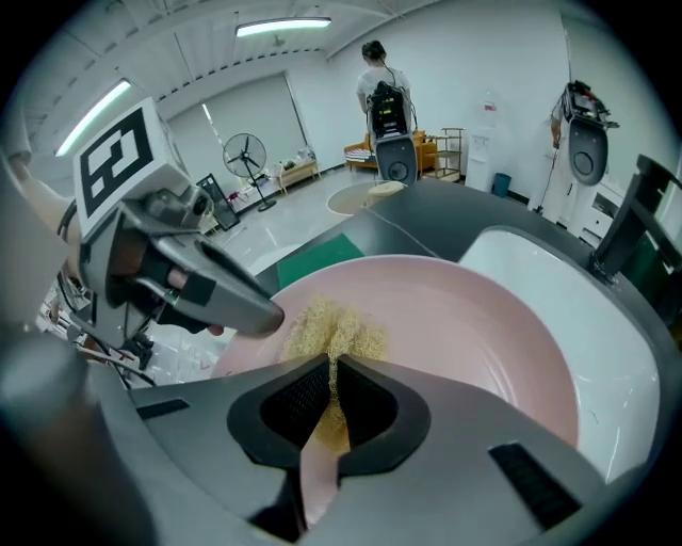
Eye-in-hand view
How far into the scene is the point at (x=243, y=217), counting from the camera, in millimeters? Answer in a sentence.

The point at (x=243, y=217) lies at roughly 2796 millimeters from the camera.

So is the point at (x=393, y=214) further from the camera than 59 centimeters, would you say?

No.

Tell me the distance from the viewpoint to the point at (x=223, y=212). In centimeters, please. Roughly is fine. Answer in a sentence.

The point at (x=223, y=212) lies at roughly 240 centimeters from the camera.

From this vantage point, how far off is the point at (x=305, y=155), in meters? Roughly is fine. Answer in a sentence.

The estimated depth of the point at (x=305, y=155) from the camera is 2.86 meters.

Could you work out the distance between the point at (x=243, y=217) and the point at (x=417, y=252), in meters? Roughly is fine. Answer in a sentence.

A straight line from the point at (x=243, y=217) to the point at (x=417, y=252) would be 3.45 meters long.

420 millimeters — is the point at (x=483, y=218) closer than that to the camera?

Yes.

